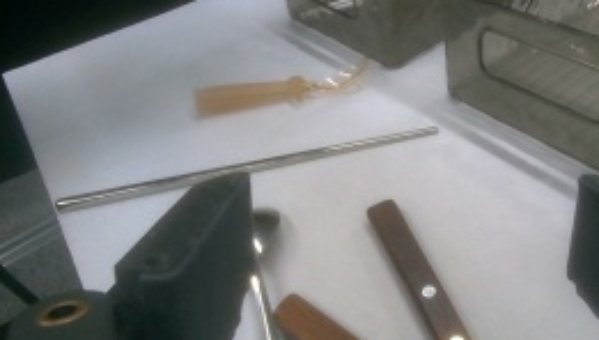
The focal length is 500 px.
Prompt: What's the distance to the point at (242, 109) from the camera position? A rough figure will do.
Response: 15 inches, roughly.

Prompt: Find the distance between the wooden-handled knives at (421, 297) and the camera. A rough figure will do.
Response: Roughly 8 inches from the viewpoint.

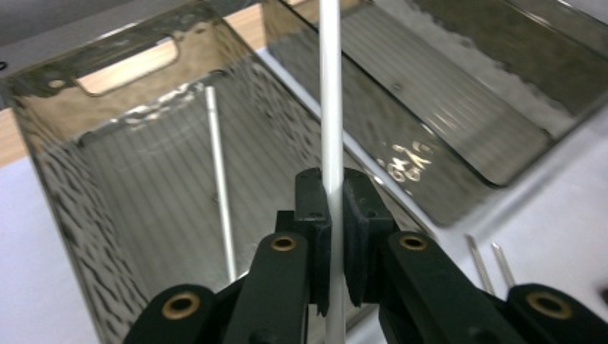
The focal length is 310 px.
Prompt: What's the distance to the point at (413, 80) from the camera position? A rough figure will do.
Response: 12 inches, roughly.

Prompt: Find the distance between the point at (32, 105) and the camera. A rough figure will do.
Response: Roughly 9 inches from the viewpoint.

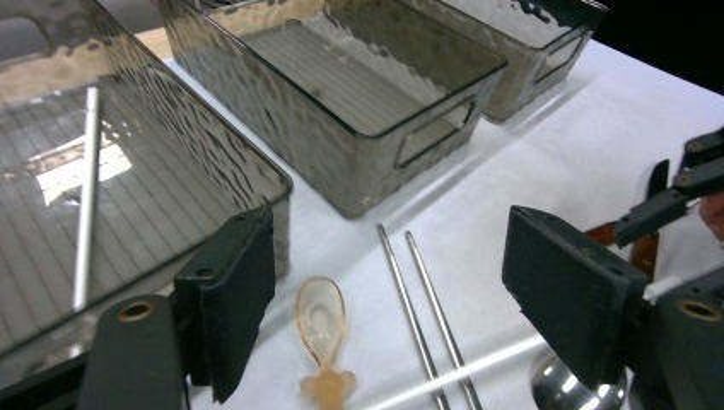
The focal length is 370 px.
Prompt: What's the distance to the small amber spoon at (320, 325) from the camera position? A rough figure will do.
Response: 8 inches, roughly.

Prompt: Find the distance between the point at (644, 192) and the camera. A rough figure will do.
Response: Roughly 12 inches from the viewpoint.

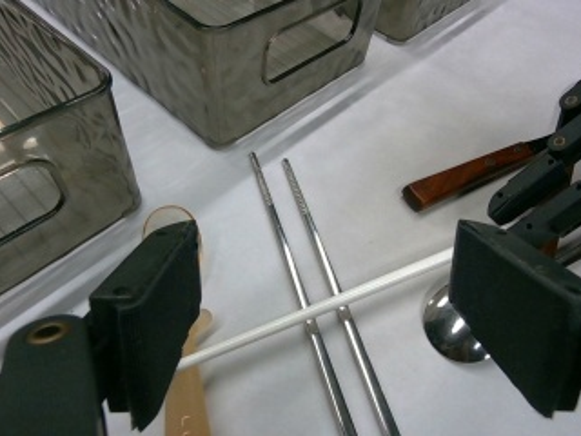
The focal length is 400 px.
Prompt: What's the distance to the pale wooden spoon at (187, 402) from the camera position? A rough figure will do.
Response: 6 inches, roughly.

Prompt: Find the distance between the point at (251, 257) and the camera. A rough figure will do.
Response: Roughly 8 inches from the viewpoint.

